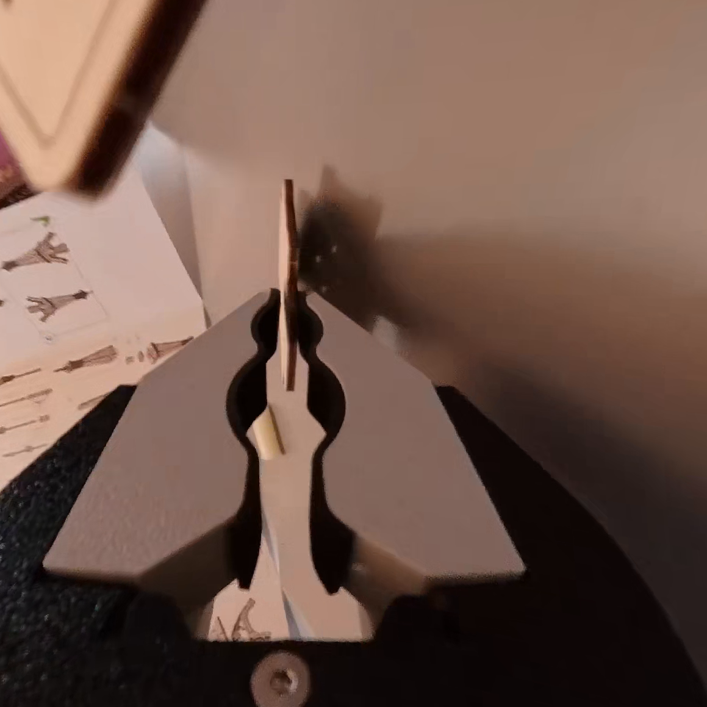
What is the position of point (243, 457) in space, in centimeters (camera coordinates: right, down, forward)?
(-1.9, 1.7, 7.9)

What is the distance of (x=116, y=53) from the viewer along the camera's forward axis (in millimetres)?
28

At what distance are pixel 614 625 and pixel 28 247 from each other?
29.9cm

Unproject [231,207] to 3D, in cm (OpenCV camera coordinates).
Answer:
(-5.8, -6.5, 21.4)

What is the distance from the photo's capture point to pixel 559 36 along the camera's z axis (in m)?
0.087

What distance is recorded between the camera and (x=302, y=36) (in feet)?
0.465

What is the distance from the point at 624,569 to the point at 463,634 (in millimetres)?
25

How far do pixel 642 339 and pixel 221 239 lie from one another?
191 millimetres

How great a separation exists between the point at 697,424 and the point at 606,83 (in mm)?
55

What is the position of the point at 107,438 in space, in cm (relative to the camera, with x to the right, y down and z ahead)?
(-4.3, 1.5, 7.9)

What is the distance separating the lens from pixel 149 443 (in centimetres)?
8.0

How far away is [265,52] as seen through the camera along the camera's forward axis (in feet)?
0.525

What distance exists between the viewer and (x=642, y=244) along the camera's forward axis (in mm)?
86

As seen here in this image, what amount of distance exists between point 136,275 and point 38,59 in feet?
0.850

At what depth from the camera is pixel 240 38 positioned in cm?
17.1

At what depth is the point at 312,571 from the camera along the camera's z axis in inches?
9.45

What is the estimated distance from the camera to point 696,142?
77 millimetres
